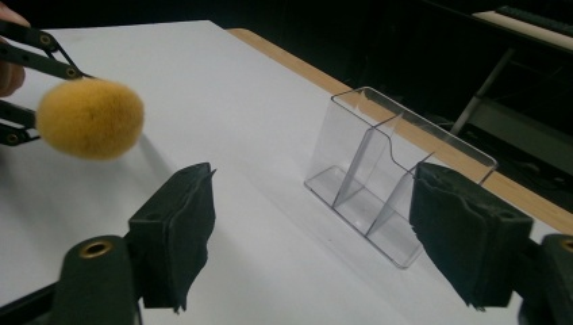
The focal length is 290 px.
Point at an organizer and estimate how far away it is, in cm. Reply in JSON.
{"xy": [376, 138], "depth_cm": 22.3}
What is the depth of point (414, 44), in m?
1.603
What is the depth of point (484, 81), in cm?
146.8
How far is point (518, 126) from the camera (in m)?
1.386
